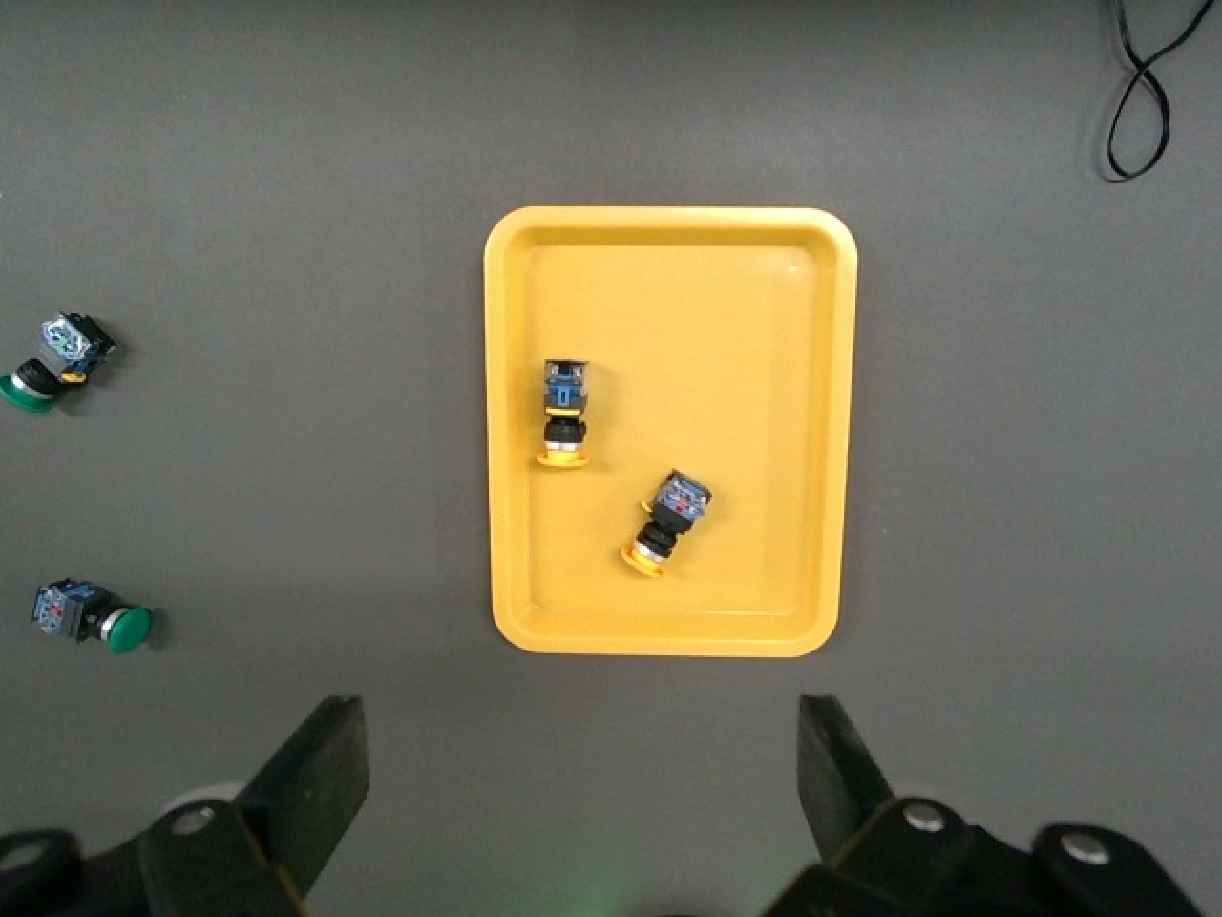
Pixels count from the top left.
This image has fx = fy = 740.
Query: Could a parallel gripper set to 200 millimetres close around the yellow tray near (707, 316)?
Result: no
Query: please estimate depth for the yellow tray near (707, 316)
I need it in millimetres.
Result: 556
